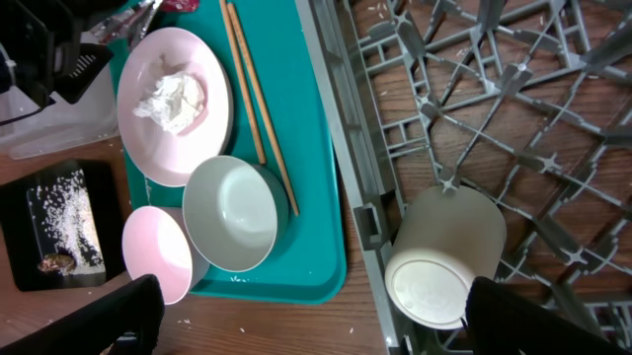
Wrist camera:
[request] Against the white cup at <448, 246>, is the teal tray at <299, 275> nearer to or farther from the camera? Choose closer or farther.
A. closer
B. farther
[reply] B
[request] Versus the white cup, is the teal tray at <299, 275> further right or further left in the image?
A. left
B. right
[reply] A
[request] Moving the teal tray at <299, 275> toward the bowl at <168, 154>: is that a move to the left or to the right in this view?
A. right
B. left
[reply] B
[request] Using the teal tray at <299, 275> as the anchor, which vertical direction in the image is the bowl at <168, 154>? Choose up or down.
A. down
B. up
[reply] B
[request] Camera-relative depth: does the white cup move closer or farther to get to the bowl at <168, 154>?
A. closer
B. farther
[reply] B
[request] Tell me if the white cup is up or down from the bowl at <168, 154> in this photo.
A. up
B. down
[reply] B
